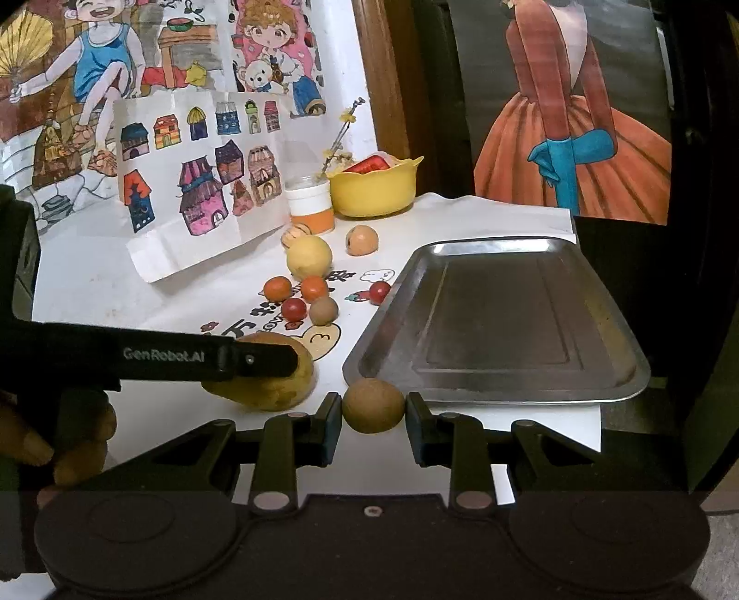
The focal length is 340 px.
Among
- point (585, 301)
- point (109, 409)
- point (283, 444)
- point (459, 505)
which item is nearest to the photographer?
point (459, 505)

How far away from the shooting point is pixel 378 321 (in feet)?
0.95

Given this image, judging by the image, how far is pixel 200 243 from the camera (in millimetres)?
451

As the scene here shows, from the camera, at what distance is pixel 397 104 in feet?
2.21

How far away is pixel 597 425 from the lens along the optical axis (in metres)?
0.17

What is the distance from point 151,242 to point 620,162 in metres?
1.05

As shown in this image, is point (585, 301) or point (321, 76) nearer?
point (585, 301)

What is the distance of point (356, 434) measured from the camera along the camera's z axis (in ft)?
0.66

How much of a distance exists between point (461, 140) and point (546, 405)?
2.850ft

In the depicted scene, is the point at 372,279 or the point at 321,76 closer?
the point at 372,279

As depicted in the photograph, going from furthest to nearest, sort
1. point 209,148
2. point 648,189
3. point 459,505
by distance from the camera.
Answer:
1. point 648,189
2. point 209,148
3. point 459,505

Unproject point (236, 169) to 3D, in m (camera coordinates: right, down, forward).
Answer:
(-0.216, -0.236, 0.480)

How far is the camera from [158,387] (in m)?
0.27

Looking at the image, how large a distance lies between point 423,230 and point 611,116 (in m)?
0.67

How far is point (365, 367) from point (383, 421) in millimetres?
115

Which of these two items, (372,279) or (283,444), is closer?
(283,444)

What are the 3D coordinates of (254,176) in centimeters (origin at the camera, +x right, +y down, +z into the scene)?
(-20.0, -23.9, 52.2)

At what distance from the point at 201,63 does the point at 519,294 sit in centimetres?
55.5

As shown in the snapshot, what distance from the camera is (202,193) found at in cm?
43.6

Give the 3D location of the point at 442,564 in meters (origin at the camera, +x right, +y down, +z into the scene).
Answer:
(0.010, 0.036, 0.040)

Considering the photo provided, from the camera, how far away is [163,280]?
0.41 metres

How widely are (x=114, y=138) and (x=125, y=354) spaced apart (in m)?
0.39

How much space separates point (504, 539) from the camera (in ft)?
0.14
